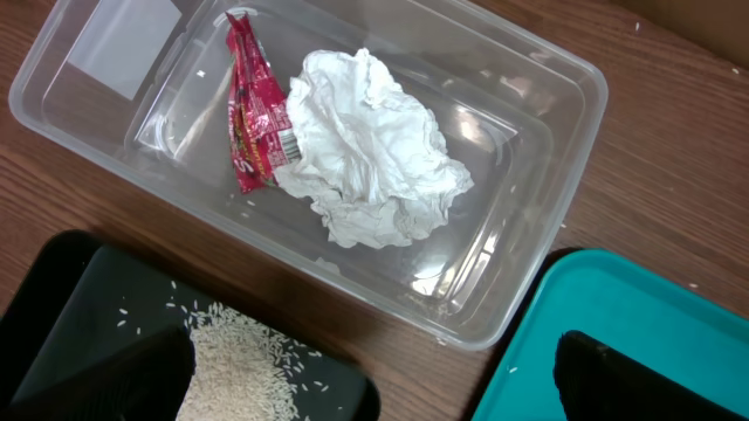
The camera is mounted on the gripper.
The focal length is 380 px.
- Is it true that advancing the gripper 30 centimetres would make its fingertips overshoot the white tissue?
- Yes.
- When the red wrapper is moved to the white tissue, does it go right or left in the photo?
- Right.
- moving the gripper 11 centimetres forward: do the fingertips end up past the red wrapper?
- No.
